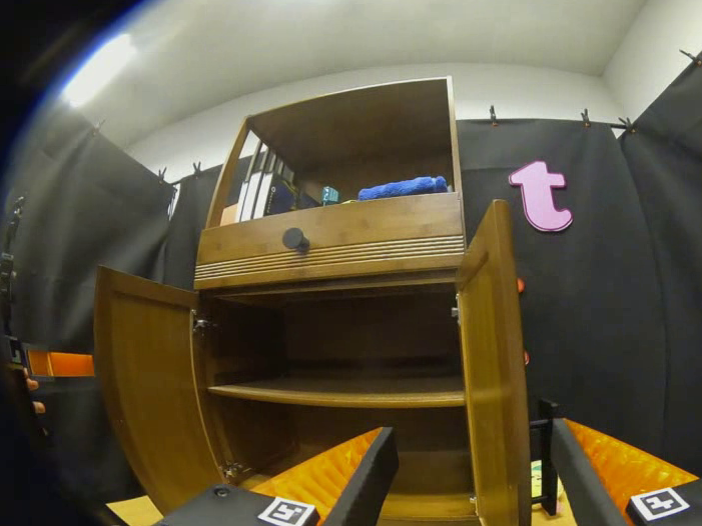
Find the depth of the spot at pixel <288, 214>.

Roughly 640 millimetres.

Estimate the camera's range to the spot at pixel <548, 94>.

Roughly 1803 millimetres.

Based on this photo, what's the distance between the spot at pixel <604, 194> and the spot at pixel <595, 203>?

Roughly 63 millimetres.

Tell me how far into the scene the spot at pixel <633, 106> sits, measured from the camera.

Roughly 1379 millimetres.

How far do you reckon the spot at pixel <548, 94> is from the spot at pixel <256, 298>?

Roughly 2498 millimetres.

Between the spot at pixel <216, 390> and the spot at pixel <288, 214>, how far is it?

Roughly 425 millimetres.

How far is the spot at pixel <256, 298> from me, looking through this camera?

Roughly 722 millimetres.

